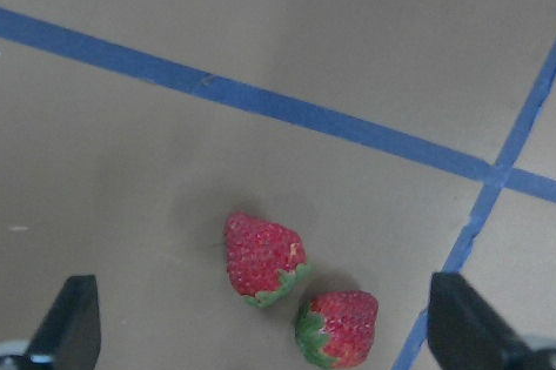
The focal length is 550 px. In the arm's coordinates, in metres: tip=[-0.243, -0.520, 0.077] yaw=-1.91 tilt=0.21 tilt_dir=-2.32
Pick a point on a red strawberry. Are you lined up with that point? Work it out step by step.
Red strawberry: pixel (266, 263)
Going straight down, the gripper lands at: (222, 207)
Error right in the image ≈ 0.011 m
Error up in the image ≈ -0.013 m
Image right, in the arm's axes = (cos(yaw), sin(yaw)) = (cos(-1.91), sin(-1.91)) = (-0.333, -0.943)
Image up, in the arm's axes = (-sin(yaw), cos(yaw)) = (0.943, -0.333)
Move = error right × image right + error up × image up = 0.011 × (-0.333, -0.943) + (-0.013) × (0.943, -0.333) = (-0.016, -0.006) m
New position = tip + move = (-0.243, -0.520) + (-0.016, -0.006) = (-0.259, -0.526) m
Length of the move = √((-0.016)² + (-0.006)²) = 0.017 m
Lined up (within 0.02 m)? 0.017 < 0.02, so yes
